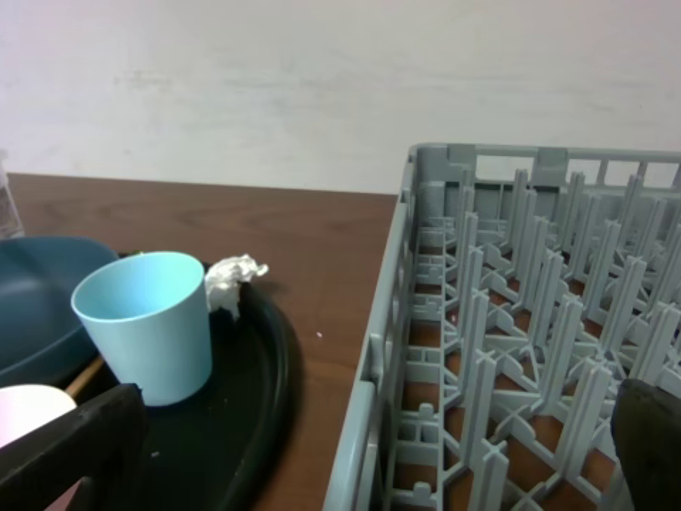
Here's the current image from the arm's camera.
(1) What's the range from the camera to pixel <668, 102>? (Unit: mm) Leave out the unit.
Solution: 491
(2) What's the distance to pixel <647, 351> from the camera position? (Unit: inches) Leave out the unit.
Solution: 10.9
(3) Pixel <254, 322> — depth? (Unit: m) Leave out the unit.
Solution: 0.384
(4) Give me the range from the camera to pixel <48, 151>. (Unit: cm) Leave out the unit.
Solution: 71.7
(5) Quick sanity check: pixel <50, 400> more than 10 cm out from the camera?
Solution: yes
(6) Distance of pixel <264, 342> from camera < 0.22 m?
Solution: no
